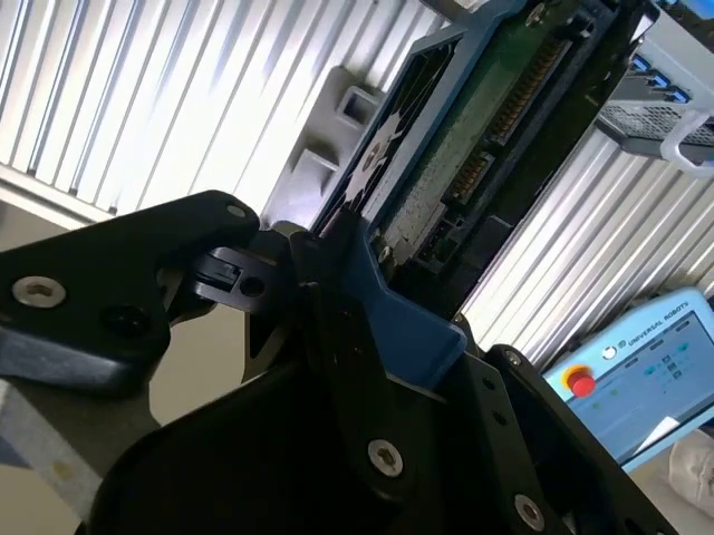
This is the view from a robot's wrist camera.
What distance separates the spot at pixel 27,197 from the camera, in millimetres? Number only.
452

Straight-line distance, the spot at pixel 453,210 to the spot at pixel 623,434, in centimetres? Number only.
61.1

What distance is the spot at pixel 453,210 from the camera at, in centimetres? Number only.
12.0

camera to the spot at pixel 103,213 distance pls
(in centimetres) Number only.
46.3

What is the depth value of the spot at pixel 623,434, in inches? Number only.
22.7

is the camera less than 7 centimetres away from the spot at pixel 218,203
No

